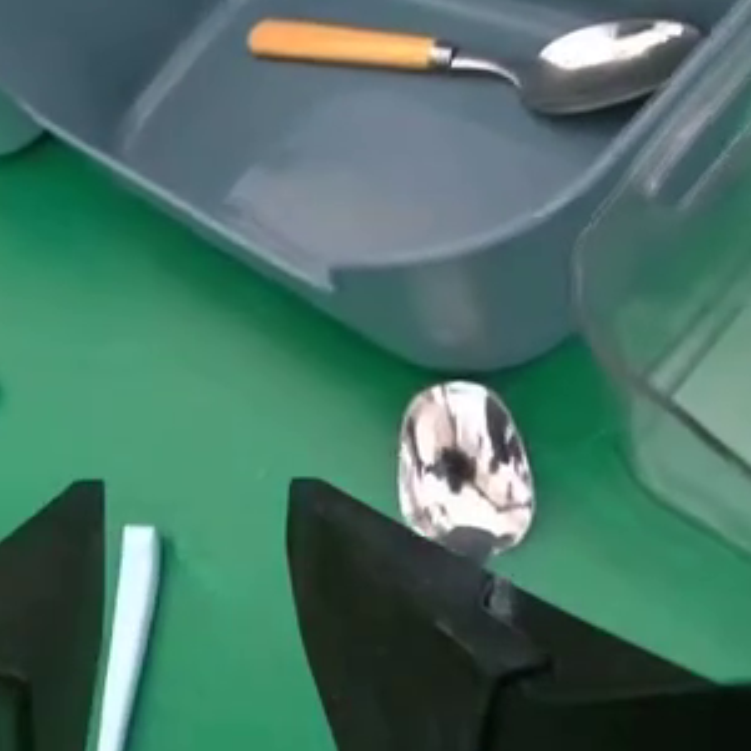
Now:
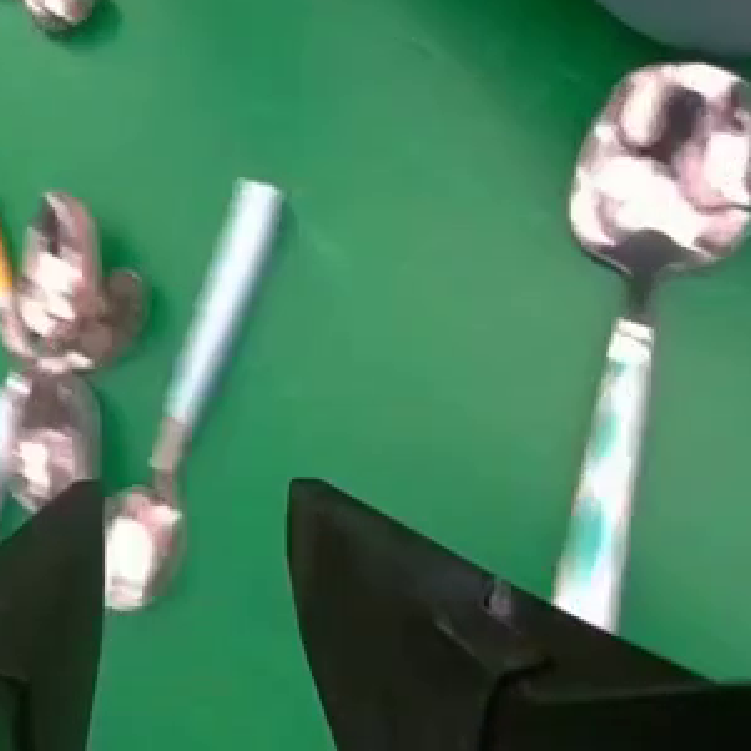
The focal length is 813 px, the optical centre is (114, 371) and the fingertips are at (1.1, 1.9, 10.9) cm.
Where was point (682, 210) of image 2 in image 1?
[484, 507]
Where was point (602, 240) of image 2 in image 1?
[434, 534]
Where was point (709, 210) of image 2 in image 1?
[505, 509]
